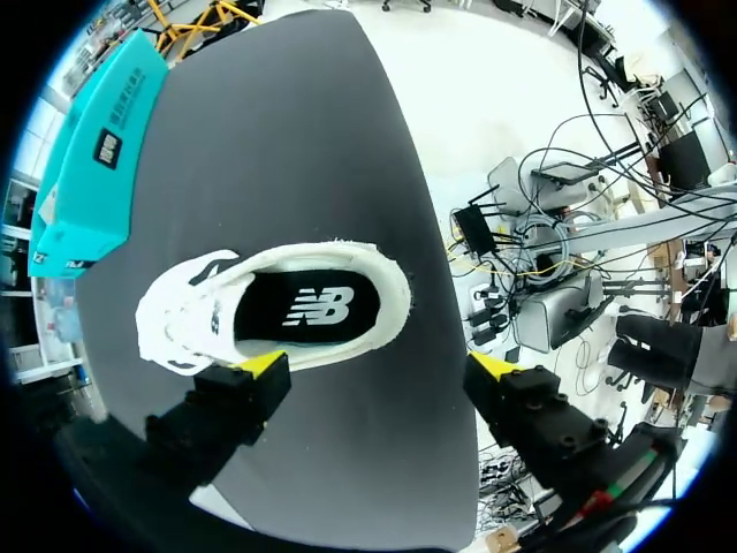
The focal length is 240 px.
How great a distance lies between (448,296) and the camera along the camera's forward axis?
241 millimetres

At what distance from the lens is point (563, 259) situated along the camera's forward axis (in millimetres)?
723

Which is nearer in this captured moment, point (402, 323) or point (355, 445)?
point (402, 323)

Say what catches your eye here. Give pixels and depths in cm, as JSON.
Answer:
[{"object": "shoe", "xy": [278, 315], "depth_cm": 17.7}]

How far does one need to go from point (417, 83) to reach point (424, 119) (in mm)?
300

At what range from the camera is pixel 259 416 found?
0.067m

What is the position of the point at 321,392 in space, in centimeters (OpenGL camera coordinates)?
(-5.4, -12.6, -22.6)

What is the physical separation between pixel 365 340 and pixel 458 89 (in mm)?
1584

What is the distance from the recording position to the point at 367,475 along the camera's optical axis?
0.734ft

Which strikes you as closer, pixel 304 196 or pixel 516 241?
pixel 304 196

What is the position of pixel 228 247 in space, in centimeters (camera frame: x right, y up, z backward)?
(-15.5, 2.6, -22.5)

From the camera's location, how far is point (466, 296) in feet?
2.967

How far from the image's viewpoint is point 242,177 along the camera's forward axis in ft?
0.754

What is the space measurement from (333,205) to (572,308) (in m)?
0.979

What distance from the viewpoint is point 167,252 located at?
218mm

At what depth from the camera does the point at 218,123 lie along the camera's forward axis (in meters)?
0.230

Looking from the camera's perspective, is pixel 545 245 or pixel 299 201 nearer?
pixel 299 201

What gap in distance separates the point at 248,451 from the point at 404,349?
0.244 metres
